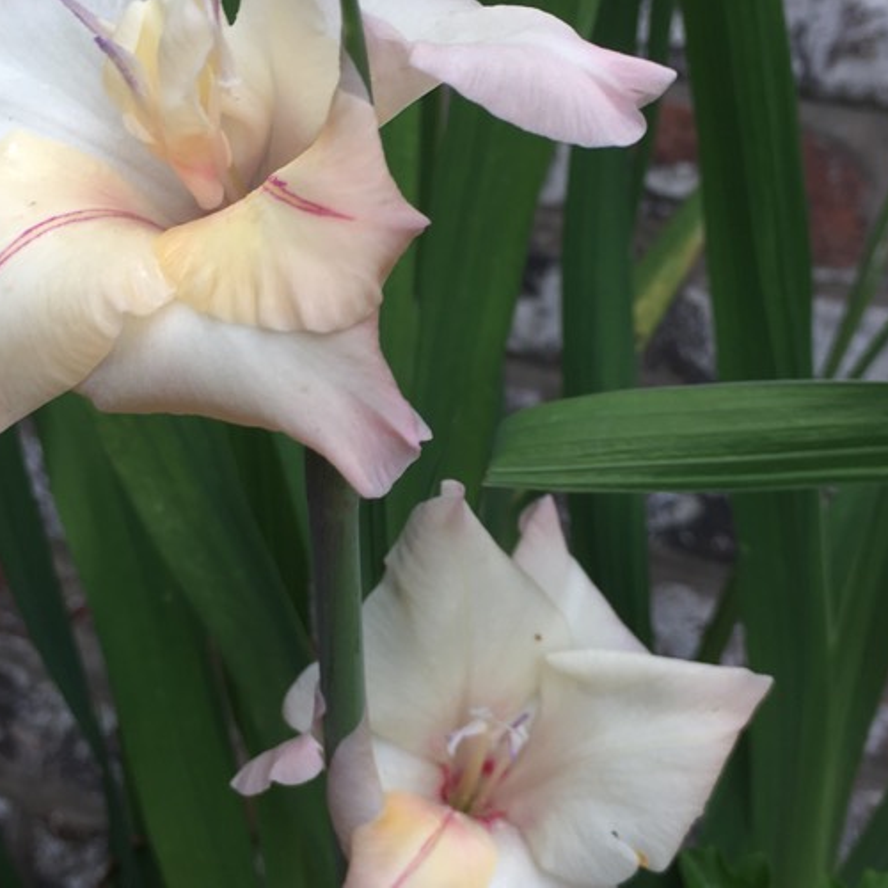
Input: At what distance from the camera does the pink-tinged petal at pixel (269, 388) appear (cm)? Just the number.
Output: 33.3
